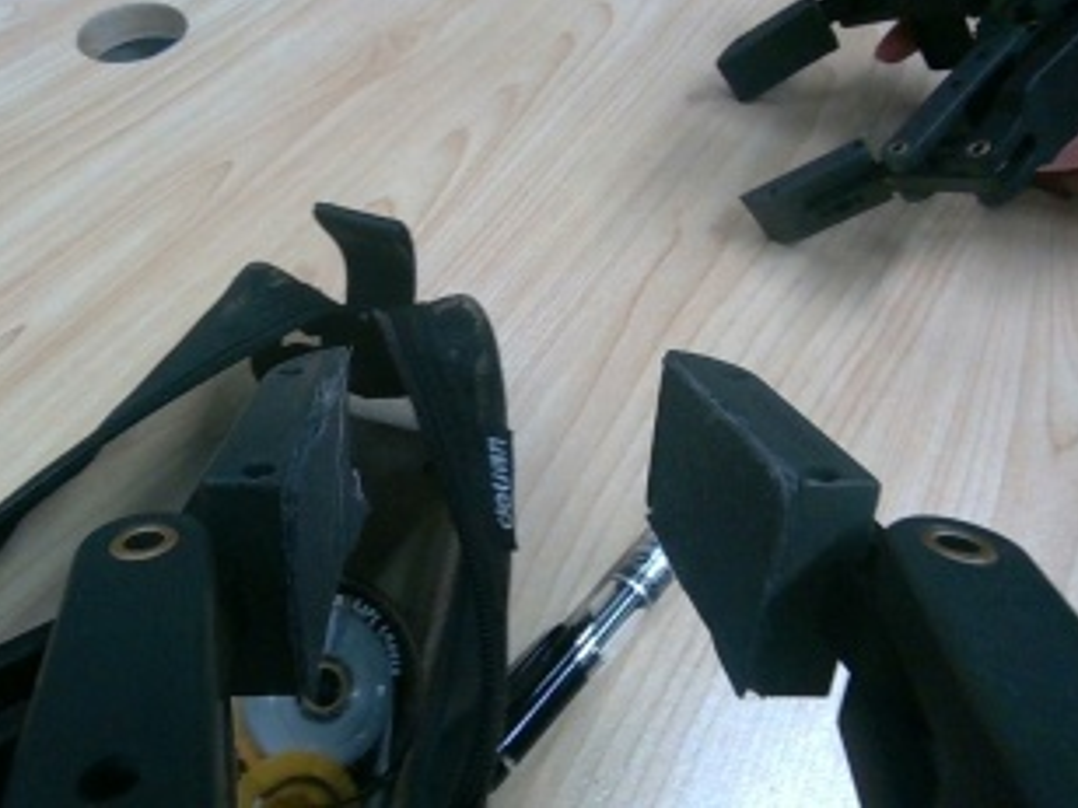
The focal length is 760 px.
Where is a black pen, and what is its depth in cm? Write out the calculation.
Pixel: (572, 652)
Endpoints: (547, 637), (589, 674)
Apparent span = √((589 − 547)² + (674 − 637)²) = 56 px
Real span ≈ 1.3 cm
Depth = focal length × real span ÷ apparent span = 760 × 1.3 ÷ 56 = 17.6 cm
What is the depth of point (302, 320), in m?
0.165
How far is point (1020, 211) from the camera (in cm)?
27.3
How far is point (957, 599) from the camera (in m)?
0.064
